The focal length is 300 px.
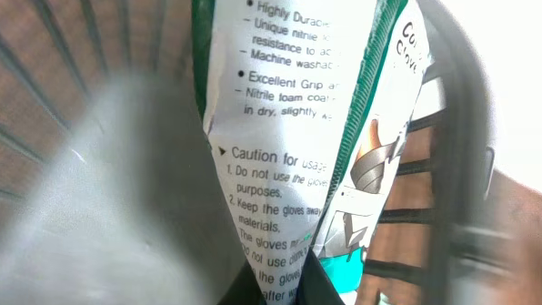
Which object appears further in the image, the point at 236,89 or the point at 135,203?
the point at 135,203

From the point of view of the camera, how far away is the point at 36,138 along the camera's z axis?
0.289 metres

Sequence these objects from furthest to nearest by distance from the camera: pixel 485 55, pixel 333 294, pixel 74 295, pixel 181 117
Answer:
pixel 485 55
pixel 181 117
pixel 74 295
pixel 333 294

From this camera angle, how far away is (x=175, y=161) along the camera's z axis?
342 mm

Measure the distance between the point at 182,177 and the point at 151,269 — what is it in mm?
100

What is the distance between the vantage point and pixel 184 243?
322 millimetres

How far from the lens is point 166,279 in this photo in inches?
12.03

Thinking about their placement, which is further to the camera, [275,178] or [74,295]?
[74,295]

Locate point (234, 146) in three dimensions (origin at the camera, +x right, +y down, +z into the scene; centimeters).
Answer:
(-0.9, -0.1, 6.9)

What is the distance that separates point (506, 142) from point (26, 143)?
753mm

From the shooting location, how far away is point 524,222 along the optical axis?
2.144 feet

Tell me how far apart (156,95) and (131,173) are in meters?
0.096

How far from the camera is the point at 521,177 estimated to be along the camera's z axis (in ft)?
2.150

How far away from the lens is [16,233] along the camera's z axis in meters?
0.266

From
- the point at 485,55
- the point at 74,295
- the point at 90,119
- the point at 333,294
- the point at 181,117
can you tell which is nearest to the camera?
the point at 333,294

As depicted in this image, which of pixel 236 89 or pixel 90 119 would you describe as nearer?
pixel 236 89

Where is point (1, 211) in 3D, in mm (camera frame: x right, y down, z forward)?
(-241, 53, 267)

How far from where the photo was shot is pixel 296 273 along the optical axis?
0.227 ft

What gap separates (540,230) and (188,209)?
80.8 centimetres

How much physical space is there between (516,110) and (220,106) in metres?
0.604

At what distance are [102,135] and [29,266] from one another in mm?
135

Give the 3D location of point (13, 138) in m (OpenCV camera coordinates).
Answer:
(-0.241, -0.013, 0.279)

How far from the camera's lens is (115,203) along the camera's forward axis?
305mm
